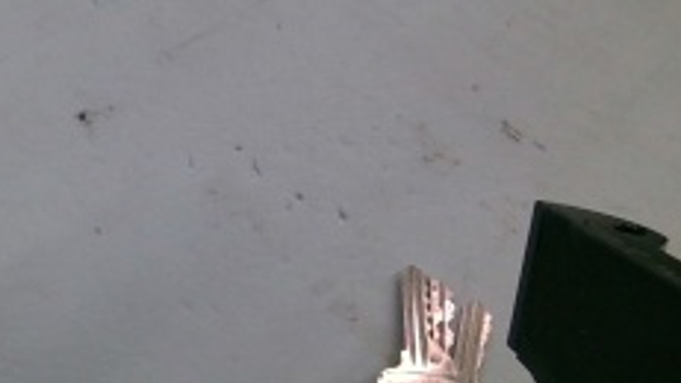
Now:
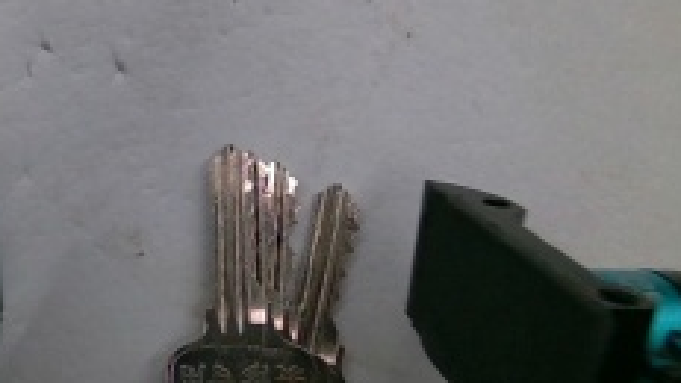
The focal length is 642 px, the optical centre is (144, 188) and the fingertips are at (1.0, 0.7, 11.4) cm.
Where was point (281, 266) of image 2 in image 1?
[445, 337]
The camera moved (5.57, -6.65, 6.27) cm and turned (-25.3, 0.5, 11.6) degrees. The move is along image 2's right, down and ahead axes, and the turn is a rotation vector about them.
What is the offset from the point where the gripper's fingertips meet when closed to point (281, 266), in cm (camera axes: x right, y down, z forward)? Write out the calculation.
In image 1: (445, 337)
Lens distortion: small
Without the rotation = (445, 337) rotated by (25.3, -0.5, -11.6) degrees = (438, -14)
Shift in y = -14 - 266 = -280 px
Pixels from centre = -14 - 188 = -202 px
Depth = (focal length * move down - pixels from centre * move ahead) / shift = (642 * (-6.65) - (-202) * 6.27) / (-280) = (-4269.3 - (-1266.54)) / (-280) = -3002.76 / (-280) = 10.7 cm
Right of the camera = (x - centre x) * depth / focal length = (281 - 144) * 10.7 / 642 = 2.3 cm
Down from the camera = (y - centre y) * depth / focal length = (266 - 188) * 10.7 / 642 = 1.3 cm
From the fingertips = (right, down, depth) - fingertips = (2.3, 1.3, 10.7) - (1.0, 0.7, 11.4) = (1.3, 0.6, -0.7) cm
Would closing now pinch that exact spot? yes
